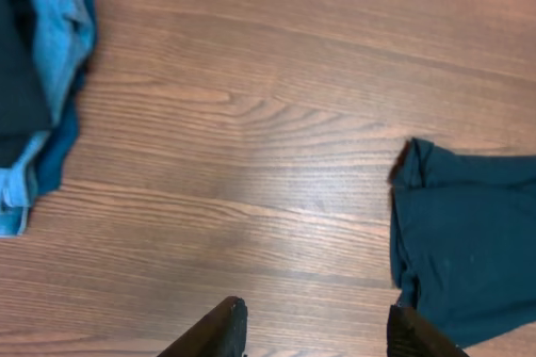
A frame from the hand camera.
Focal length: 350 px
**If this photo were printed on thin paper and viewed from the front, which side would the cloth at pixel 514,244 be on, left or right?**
right

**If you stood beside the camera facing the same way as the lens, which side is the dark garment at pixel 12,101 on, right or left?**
left

